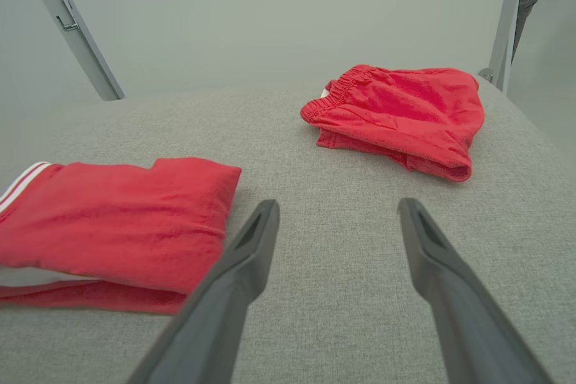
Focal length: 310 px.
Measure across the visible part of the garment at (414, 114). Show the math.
Real size ≈ 14.9 cm
Opposite edges: (327, 93), (477, 130)
Size in the image = sqrt((477 - 327)^2 + (130 - 93)^2) = 154 px
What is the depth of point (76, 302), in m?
0.202
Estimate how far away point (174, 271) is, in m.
0.182
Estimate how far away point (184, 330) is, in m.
0.063
